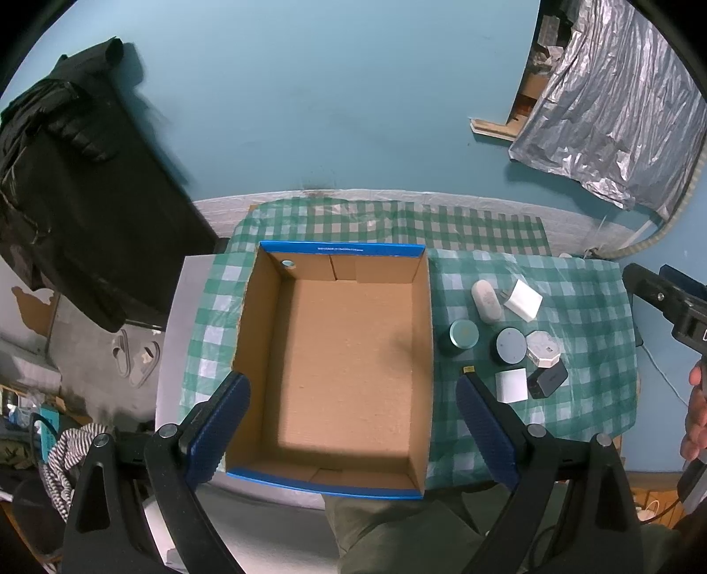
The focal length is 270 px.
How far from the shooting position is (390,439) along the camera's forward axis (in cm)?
35.3

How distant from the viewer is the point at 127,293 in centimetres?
64.5

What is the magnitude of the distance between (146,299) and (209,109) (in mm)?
651

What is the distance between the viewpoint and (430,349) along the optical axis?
295 mm

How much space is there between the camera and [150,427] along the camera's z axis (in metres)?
1.00

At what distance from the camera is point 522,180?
29.40 inches

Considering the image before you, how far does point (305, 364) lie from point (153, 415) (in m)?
1.26

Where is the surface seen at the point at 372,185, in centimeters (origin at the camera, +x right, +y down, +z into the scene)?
(7.4, -38.8, 88.1)

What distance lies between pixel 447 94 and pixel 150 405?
1787 mm

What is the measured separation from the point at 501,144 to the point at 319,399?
0.84m

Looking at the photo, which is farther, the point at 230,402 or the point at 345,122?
the point at 345,122

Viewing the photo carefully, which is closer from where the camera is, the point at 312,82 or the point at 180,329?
the point at 180,329

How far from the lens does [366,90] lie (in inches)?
21.35

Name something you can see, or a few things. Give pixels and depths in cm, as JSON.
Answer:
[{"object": "empty blue-edged cardboard box", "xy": [345, 362], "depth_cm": 40.1}]

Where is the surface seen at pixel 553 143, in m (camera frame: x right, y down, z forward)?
(0.585, -0.444, 0.522)

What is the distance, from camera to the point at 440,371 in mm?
388

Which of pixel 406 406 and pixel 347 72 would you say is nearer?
pixel 406 406

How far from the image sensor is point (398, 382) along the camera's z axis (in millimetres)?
385
